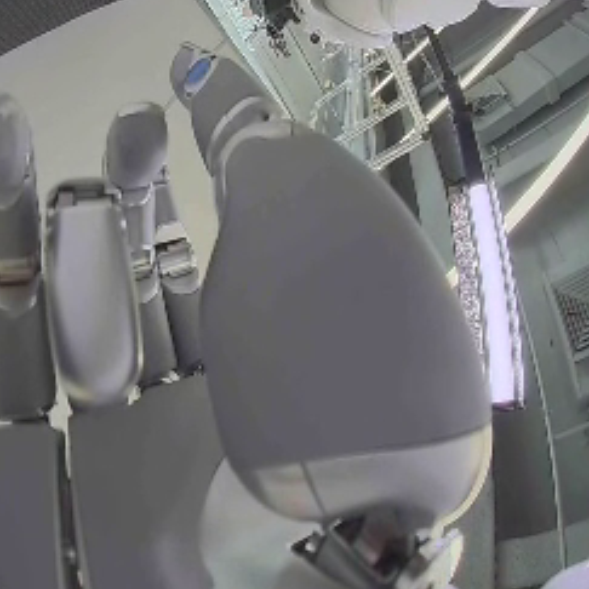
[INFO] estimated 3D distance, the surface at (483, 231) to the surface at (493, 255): 45 mm.
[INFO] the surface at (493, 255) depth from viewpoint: 608 mm.
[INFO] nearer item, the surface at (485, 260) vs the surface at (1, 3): The surface at (1, 3).
